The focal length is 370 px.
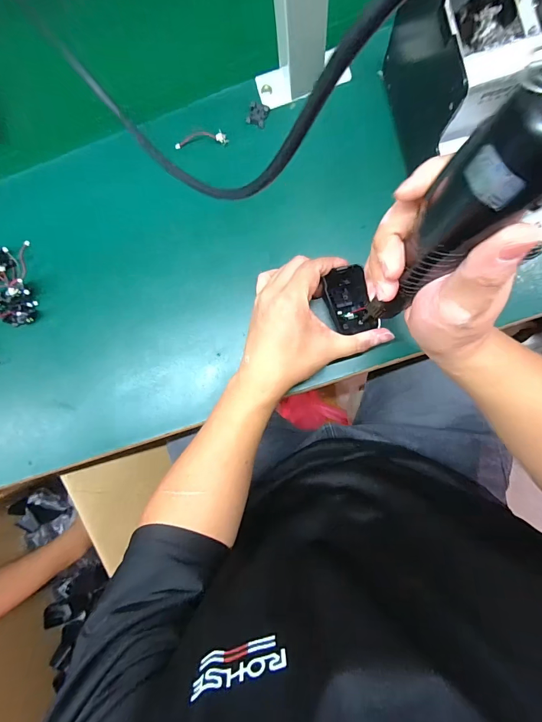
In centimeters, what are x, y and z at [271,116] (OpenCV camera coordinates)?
(0.1, -26.9, 41.1)

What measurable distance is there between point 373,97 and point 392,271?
0.291 metres

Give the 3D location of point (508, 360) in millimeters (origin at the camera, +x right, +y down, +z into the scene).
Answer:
(167, 0, 262)

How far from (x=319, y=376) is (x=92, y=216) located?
30.9 cm

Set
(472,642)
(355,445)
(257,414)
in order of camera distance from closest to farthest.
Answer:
1. (472,642)
2. (257,414)
3. (355,445)

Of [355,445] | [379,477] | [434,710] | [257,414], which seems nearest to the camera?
[434,710]

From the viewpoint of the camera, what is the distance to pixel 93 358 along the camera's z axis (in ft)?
1.423

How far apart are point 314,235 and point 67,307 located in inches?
11.91

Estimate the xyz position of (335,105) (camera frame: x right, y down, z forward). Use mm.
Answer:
(71, -280, 409)

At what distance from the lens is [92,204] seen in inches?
16.41

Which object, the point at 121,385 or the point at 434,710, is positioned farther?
the point at 121,385

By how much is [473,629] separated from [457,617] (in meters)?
0.010

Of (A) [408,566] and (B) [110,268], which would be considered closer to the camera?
(A) [408,566]

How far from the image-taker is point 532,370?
0.872 ft

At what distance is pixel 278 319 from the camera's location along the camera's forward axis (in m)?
0.336

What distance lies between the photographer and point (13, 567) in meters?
0.593

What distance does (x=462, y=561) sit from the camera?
270mm

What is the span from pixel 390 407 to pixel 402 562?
0.303 metres

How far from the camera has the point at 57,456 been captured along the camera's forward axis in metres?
0.438

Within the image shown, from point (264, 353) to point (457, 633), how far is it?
0.788ft

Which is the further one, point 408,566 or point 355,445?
point 355,445

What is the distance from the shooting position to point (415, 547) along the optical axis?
0.962 ft

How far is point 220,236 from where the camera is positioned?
1.357 feet
